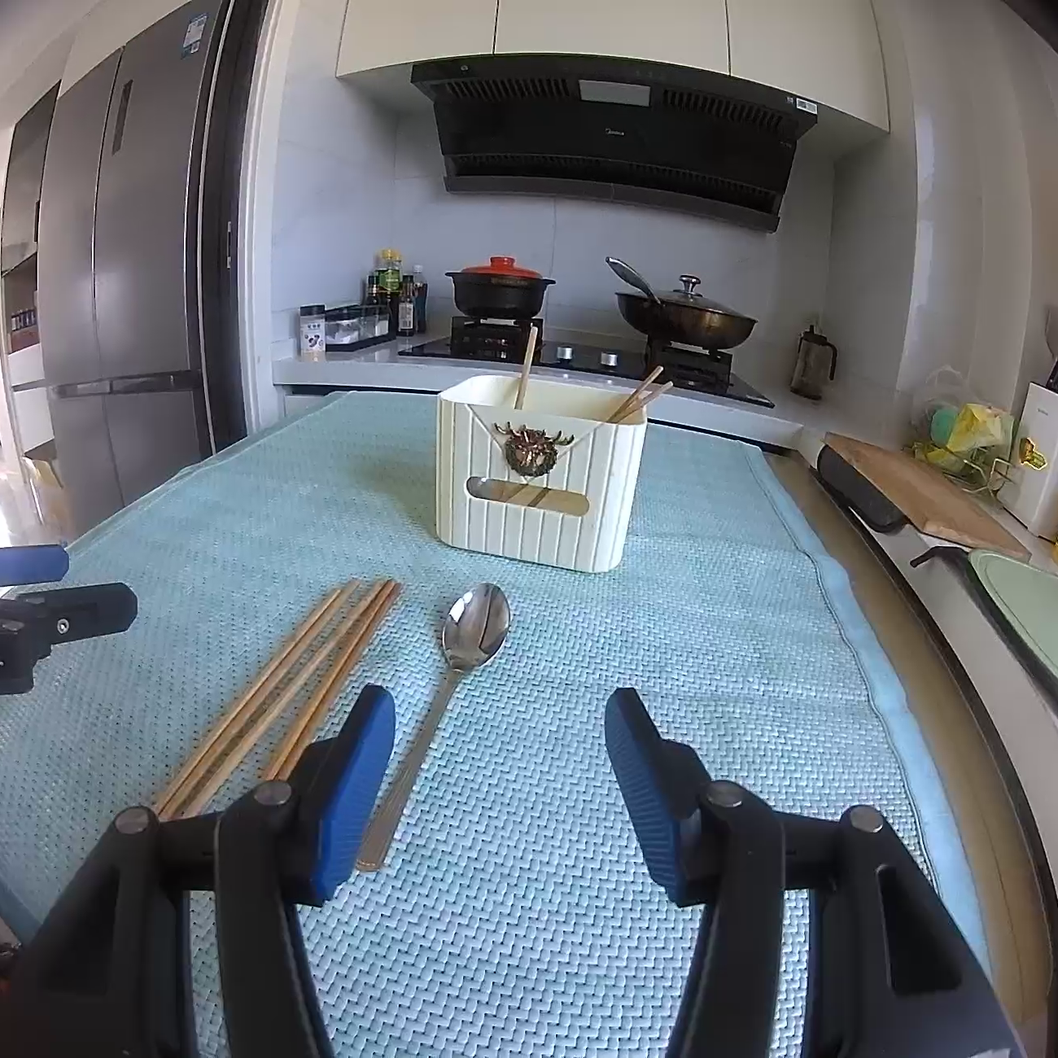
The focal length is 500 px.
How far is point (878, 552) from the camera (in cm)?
46.6
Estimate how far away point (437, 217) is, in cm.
115.1
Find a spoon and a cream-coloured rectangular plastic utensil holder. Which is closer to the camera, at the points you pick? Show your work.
Spoon: pixel (475, 626), depth ≈ 30.6 cm
Cream-coloured rectangular plastic utensil holder: pixel (566, 516), depth ≈ 37.3 cm
Depths: 30.6 < 37.3
Answer: spoon
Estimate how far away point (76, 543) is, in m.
0.380
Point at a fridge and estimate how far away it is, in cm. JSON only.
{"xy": [132, 306], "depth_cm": 82.2}
